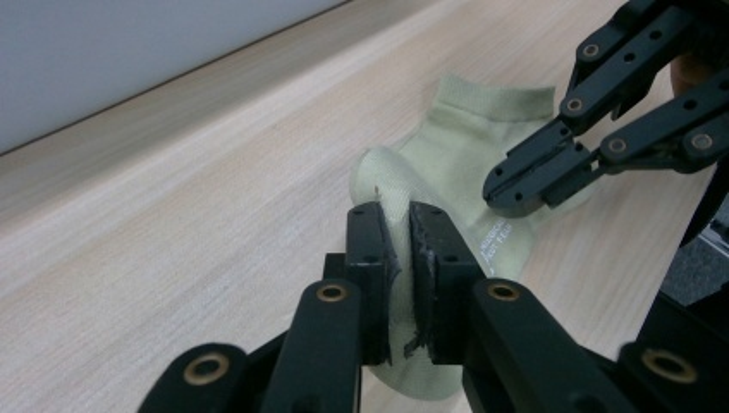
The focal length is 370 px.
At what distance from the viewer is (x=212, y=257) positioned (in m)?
0.150

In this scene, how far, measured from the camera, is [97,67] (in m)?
0.147

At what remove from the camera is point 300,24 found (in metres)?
0.223

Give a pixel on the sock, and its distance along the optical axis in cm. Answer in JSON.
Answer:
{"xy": [465, 164], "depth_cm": 18.9}

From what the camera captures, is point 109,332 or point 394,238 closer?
point 394,238

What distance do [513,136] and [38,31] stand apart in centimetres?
20.5

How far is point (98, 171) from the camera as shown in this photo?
6.23 inches

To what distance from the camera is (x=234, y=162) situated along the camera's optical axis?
17.2cm

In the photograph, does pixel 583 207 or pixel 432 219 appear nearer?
pixel 432 219

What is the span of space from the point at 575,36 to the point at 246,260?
275 mm

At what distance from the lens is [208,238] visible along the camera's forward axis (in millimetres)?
154

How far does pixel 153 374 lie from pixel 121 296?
1.24 inches

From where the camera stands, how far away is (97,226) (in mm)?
148

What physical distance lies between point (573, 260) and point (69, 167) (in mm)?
232

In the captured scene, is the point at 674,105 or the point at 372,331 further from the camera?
the point at 674,105

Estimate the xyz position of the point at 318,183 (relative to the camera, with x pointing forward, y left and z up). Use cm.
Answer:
(17.5, 2.1, 1.1)

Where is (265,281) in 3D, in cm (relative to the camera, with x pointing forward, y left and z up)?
(15.0, 4.0, -3.0)

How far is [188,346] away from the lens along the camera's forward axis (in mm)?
134
